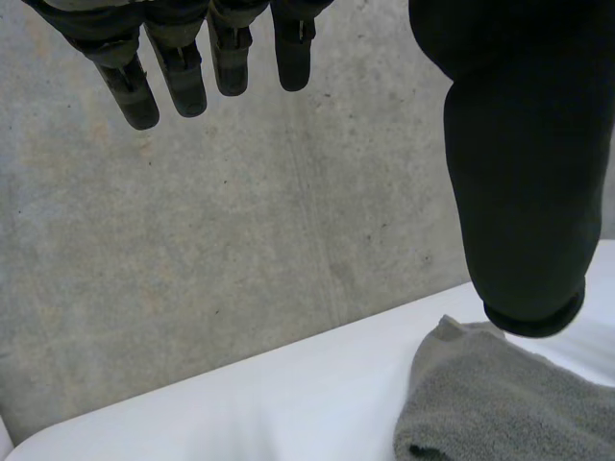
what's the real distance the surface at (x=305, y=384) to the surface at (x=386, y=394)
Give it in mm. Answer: About 128 mm.
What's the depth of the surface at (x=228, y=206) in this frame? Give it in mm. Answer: The camera is 651 mm from the surface at (x=228, y=206).
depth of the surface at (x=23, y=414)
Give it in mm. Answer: 605 mm or so.
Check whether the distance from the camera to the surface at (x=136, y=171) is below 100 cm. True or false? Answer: true
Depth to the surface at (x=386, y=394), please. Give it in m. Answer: Close to 0.488 m.
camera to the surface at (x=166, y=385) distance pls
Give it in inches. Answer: Maybe 25.8 in.
